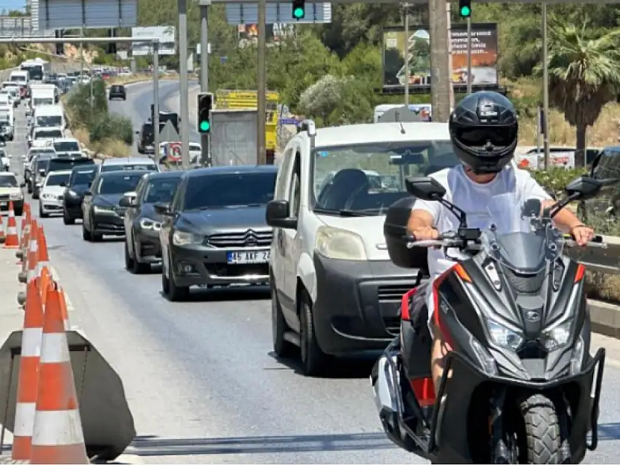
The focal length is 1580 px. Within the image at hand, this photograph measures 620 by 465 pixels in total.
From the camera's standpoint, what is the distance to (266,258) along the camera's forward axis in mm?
18931

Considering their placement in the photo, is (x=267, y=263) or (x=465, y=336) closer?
(x=465, y=336)

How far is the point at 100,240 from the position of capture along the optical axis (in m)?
35.5

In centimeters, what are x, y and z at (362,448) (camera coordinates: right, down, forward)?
(30, 123, 897)

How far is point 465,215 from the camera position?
6636 mm

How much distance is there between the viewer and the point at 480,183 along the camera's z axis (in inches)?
273

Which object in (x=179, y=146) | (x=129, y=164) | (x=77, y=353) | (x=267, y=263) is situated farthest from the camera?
(x=179, y=146)

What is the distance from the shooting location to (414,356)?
6717 mm

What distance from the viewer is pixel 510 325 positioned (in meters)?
5.97

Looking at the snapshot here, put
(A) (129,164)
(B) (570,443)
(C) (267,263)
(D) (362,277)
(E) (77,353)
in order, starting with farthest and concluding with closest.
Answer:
(A) (129,164), (C) (267,263), (D) (362,277), (E) (77,353), (B) (570,443)

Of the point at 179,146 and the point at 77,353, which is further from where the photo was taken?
the point at 179,146

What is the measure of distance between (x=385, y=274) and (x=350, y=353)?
1.31 meters

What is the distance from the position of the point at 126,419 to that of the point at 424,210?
7.49ft

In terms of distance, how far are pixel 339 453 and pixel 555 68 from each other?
5641 cm

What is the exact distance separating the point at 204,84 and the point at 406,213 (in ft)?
116

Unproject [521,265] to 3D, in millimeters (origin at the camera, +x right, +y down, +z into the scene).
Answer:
(809, 125, 6040)

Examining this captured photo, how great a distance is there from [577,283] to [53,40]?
56.0 metres

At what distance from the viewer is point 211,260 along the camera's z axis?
18.9 metres

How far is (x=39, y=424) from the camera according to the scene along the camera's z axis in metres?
6.85

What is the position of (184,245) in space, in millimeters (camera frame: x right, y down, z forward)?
(-1518, 162, 19102)

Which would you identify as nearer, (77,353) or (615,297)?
(77,353)

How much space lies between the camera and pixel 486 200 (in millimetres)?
6911

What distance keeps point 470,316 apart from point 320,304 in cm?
570
